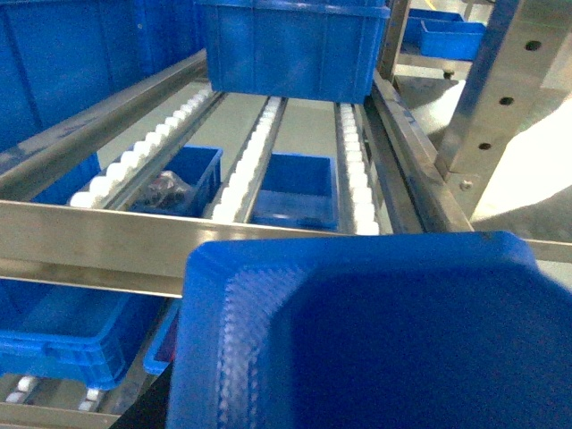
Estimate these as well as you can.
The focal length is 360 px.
Distance between the bottom shelf at <36, 413> and the surface at <138, 176> please
0.579 m
Determine the distance from the surface at <469, 247> to the big blue crate at <290, 45>.
0.689 m
0.3 m — is the bottom shelf at <36, 413> closer than that to the camera? Write 1 for yes and 0 for no.
0
Could you work out the distance between the surface at <266, 281> and the surface at <164, 92>?
0.731 m
What's the as-the-crow-flies distance from the surface at <250, 295> to the surface at <476, 163>?
0.394 m
